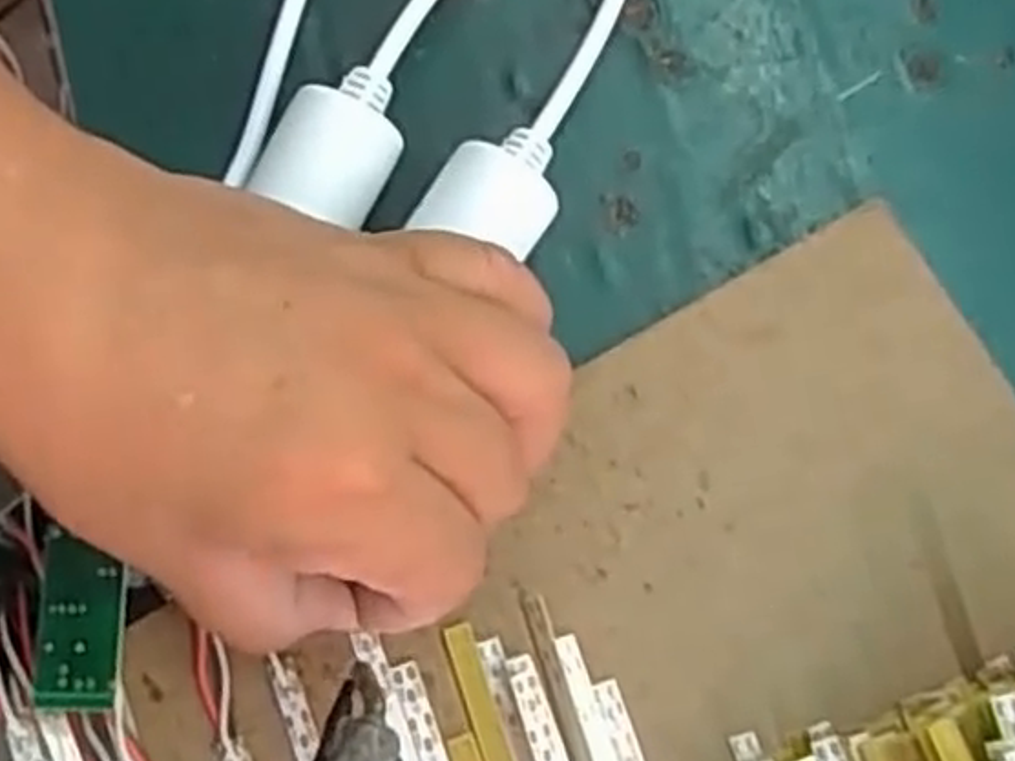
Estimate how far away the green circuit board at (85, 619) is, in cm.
25.6
